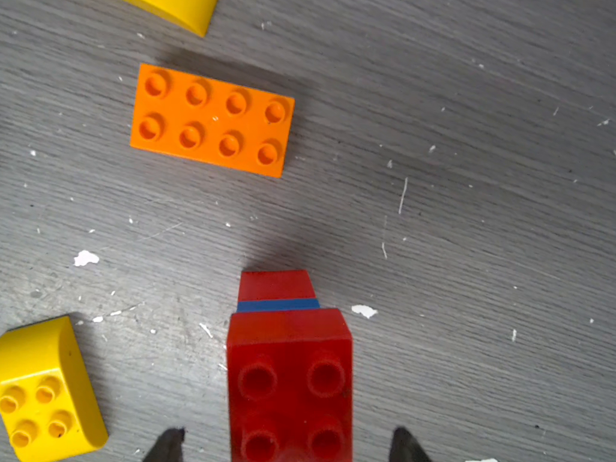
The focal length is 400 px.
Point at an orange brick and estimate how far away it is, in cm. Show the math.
Position in the image: (203, 120)
Opposite edges: (135, 104), (287, 137)
Span in pixels = sqrt((287 - 135)**2 + (137 - 104)**2) = 156 px
Actual span ~ 6.1 cm
Depth = focal length * actual span / span in pixels = 400 * 6.1 / 156 = 15.6 cm
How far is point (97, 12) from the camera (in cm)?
17.1
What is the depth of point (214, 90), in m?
0.158
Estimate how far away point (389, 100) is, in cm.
18.2
